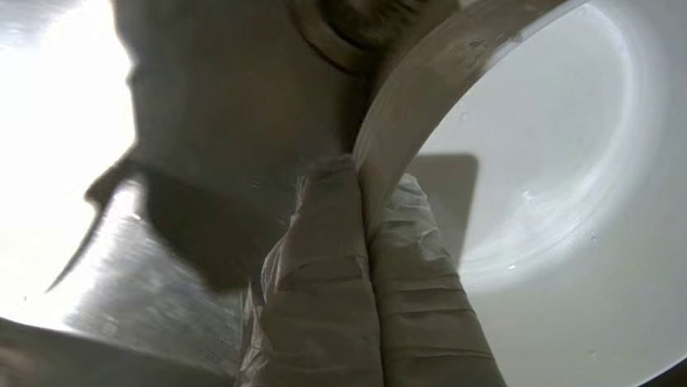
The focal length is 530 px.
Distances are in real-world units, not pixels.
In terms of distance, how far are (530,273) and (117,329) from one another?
9.05 inches

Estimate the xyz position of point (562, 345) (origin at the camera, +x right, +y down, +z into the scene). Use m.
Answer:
(0.070, 0.049, 0.177)

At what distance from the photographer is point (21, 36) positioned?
0.265 metres

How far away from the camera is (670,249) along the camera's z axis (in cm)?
17.3

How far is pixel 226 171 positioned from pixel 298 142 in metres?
0.045

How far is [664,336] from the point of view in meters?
0.170

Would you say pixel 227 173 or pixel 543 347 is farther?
pixel 227 173

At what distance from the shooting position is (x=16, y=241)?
0.906 ft

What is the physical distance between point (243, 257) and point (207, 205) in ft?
0.125

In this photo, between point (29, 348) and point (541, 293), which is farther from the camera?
point (29, 348)

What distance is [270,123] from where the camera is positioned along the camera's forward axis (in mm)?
309

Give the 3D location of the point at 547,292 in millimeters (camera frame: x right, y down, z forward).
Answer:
(67, 33, 183)

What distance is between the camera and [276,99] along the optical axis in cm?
30.8

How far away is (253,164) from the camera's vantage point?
0.311m

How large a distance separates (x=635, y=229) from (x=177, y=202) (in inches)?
8.85

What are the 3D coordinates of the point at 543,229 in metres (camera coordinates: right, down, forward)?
(0.067, 0.012, 0.187)

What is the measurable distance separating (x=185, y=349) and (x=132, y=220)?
84 millimetres

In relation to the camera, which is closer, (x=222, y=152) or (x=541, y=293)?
(x=541, y=293)

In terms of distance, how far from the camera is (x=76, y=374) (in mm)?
293

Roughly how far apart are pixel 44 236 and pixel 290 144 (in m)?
0.144

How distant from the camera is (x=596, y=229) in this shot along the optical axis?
186mm
